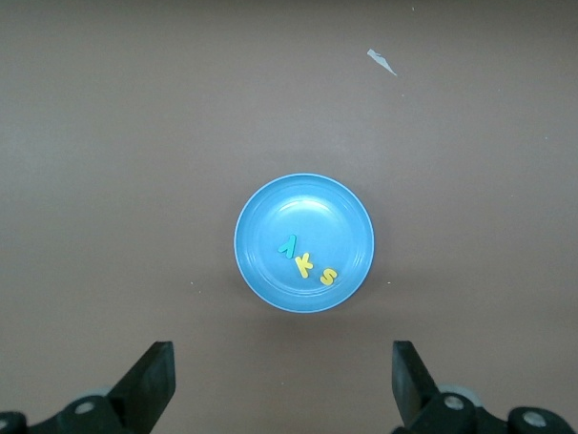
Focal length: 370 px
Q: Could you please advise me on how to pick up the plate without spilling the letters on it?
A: Grasp the plate gently by its rim and keep it level so the letters don't slide off.
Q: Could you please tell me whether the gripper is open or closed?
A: The gripper is open, with its two fingers spread wide apart.
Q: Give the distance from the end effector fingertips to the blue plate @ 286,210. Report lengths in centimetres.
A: 38.0 cm.
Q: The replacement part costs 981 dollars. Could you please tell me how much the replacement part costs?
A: The replacement part costs 981 dollars.
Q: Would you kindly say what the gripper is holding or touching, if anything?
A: The gripper isn't holding or touching any object.
